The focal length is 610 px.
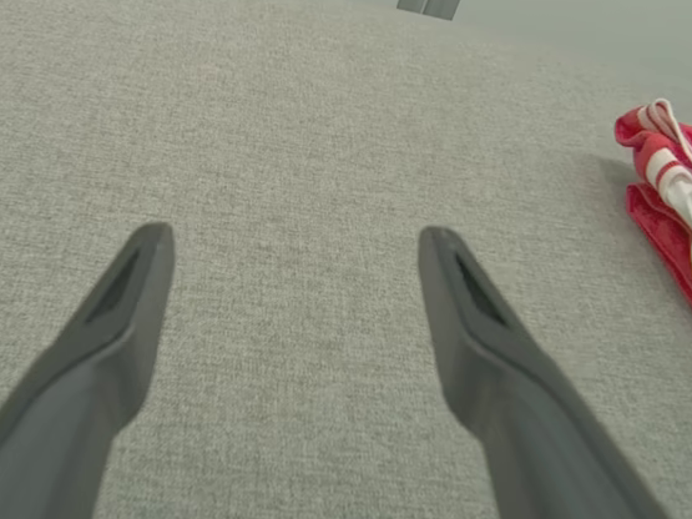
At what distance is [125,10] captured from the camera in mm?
323

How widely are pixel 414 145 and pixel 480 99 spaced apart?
3.14 inches

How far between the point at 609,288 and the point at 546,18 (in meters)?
0.64

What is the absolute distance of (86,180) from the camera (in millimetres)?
220

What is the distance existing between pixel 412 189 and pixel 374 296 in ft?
0.22

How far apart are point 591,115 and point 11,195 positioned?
0.32 m

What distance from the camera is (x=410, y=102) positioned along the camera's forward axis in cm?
32.4

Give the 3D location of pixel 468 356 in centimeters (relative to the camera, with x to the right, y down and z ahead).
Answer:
(1.6, 1.3, 8.4)

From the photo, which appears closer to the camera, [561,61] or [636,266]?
[636,266]

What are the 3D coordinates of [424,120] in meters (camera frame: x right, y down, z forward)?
(0.040, -0.072, 0.313)

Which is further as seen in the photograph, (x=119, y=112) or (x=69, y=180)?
(x=119, y=112)

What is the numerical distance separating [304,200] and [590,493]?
190 mm

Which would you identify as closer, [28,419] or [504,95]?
[28,419]

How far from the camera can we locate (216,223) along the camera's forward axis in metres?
0.22

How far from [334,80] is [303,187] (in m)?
0.10

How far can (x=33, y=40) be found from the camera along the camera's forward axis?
0.910 ft

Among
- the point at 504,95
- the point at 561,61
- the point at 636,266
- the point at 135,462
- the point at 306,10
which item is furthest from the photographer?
the point at 561,61

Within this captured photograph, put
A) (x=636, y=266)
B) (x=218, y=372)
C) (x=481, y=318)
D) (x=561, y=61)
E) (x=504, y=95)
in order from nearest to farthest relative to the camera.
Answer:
1. (x=481, y=318)
2. (x=218, y=372)
3. (x=636, y=266)
4. (x=504, y=95)
5. (x=561, y=61)

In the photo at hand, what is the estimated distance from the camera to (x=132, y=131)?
24.6cm

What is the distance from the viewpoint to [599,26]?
80.6 centimetres

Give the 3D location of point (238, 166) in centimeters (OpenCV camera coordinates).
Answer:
(-4.5, -3.9, 24.9)

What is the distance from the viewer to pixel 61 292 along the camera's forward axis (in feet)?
0.61

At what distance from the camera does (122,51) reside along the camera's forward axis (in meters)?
0.29
